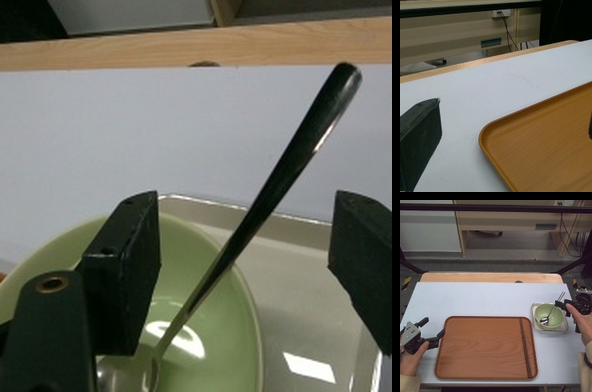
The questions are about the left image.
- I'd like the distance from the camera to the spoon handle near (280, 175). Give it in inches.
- 4.1 in
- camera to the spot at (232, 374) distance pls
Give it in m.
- 0.151 m
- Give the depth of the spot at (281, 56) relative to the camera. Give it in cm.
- 32.1 cm
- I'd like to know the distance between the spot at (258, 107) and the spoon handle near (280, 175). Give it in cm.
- 17.4 cm
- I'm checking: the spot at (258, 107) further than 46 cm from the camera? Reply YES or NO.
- NO
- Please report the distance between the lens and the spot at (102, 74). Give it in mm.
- 365 mm
